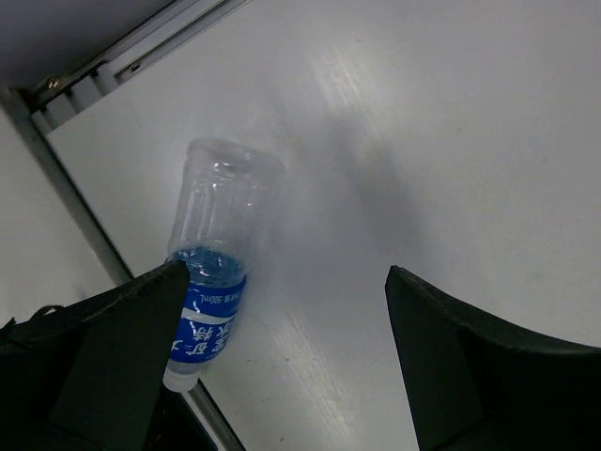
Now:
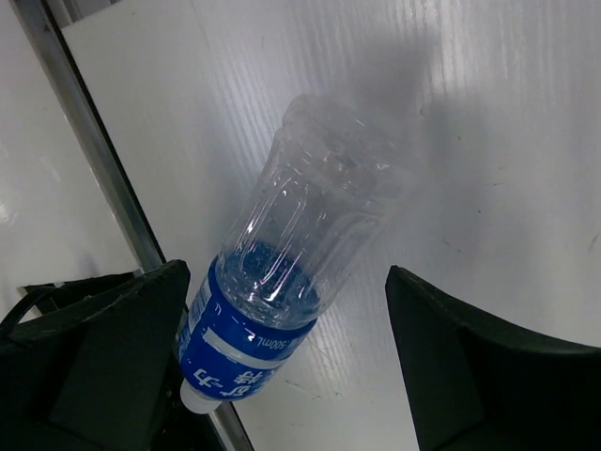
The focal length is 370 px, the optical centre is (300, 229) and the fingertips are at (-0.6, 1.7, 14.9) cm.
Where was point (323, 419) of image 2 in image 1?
[283, 386]
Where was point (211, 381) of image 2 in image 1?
[178, 344]
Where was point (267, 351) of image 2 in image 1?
[212, 307]
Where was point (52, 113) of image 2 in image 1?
[42, 192]
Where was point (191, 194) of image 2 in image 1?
[146, 224]
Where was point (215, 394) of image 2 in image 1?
[182, 356]
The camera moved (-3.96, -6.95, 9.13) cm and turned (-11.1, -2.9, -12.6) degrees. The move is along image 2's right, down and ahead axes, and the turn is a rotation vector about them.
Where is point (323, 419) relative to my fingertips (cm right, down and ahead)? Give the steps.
Same point in image 1: (283, 386)
Lens distortion: small
Without the rotation = (283, 386) rotated by (11.1, 2.9, 12.6) degrees = (278, 302)
Shift in y = 302 - 419 = -117 px
Pixels from centre = 302 - 229 = 73 px
Depth = (focal length · move down - pixels from centre · move ahead) / shift = (370 · (-6.95) - 73 · 9.13) / (-117) = (-2571.5 - 666.49) / (-117) = -3237.99 / (-117) = 27.7 cm
Right of the camera ≈ 1.7 cm
Down from the camera ≈ 14.4 cm
Offset = (right, down, depth) - fingertips = (1.7, 14.4, 27.7) - (-0.6, 1.7, 14.9) = (2.3, 12.7, 12.8) cm
If I closed now, would that point be between the fingertips? no
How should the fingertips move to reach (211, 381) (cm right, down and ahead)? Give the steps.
Same point in image 1: (178, 344)
Lens distortion: small
Without the rotation = (178, 344) rotated by (11.1, 2.9, 12.6) degrees = (189, 243)
Shift in y = 243 - 381 = -138 px
Pixels from centre = 243 - 229 = 14 px
Depth = (focal length · move down - pixels from centre · move ahead) / shift = (370 · (-6.95) - 14 · 9.13) / (-138) = (-2571.5 - 127.82) / (-138) = -2699.32 / (-138) = 19.6 cm
Right of the camera = (x - centre x) · depth / focal length = (211 - 300) · 19.6 / 370 = -4.7 cm
Down from the camera = (y - centre y) · depth / focal length = (381 - 229) · 19.6 / 370 = 8.1 cm
Offset = (right, down, depth) - fingertips = (-4.7, 8.1, 19.6) - (-0.6, 1.7, 14.9) = (-4.1, 6.4, 4.7) cm
If I closed now, would that point be between the fingertips? no
